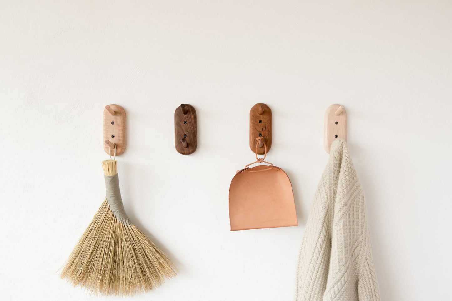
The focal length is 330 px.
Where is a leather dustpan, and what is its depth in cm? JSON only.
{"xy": [261, 198], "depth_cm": 76.9}
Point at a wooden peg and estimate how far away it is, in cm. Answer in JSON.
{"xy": [114, 129], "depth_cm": 75.0}
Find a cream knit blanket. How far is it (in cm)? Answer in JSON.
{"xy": [337, 238], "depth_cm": 67.8}
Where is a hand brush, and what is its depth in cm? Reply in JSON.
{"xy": [116, 250], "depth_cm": 74.5}
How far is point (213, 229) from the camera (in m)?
0.777
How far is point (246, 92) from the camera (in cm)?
76.2
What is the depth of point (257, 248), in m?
0.782
